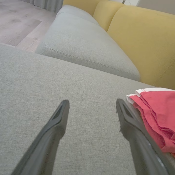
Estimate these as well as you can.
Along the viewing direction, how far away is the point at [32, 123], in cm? around 17.0 centimeters
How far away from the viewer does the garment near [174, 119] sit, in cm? around 22.1 centimeters
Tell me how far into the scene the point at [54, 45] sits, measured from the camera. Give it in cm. around 53.1 centimeters
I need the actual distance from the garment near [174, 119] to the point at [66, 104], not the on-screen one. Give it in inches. around 9.0 inches
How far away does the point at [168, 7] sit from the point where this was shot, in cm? around 105.3 centimeters
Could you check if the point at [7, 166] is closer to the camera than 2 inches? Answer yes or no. no
